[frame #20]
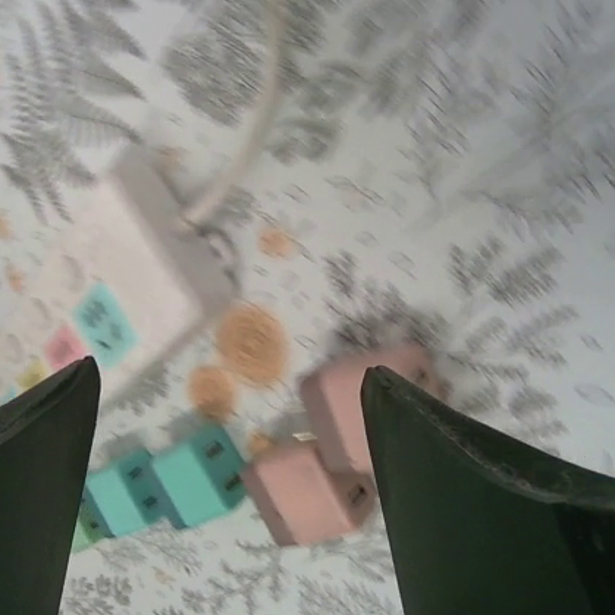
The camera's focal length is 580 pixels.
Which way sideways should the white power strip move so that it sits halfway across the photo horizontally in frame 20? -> Right
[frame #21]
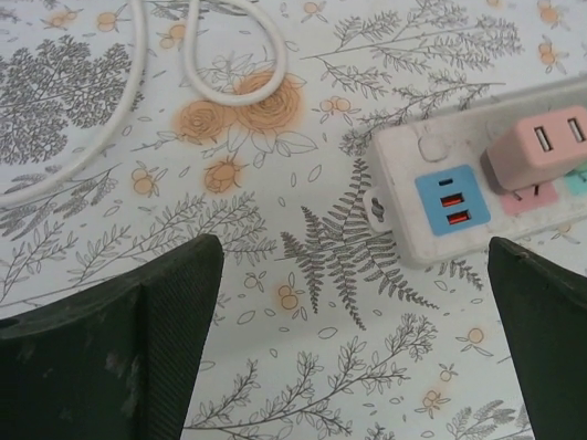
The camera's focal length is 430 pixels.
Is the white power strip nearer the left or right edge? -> Right
